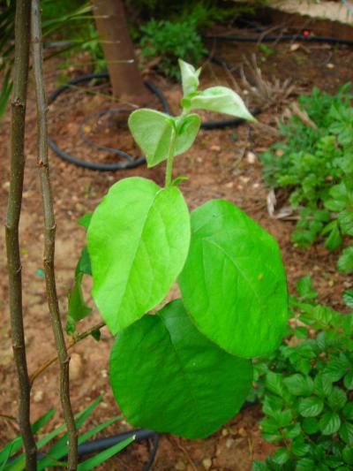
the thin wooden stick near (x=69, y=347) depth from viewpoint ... 53 centimeters
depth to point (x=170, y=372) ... 52 centimeters
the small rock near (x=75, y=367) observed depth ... 99 centimeters
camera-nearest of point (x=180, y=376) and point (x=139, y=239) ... Point (x=139, y=239)
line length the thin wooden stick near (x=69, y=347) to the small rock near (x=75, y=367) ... 47 centimeters
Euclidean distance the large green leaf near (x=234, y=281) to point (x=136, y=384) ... 11 centimeters
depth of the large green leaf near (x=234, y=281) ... 46 centimeters
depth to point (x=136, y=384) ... 51 centimeters
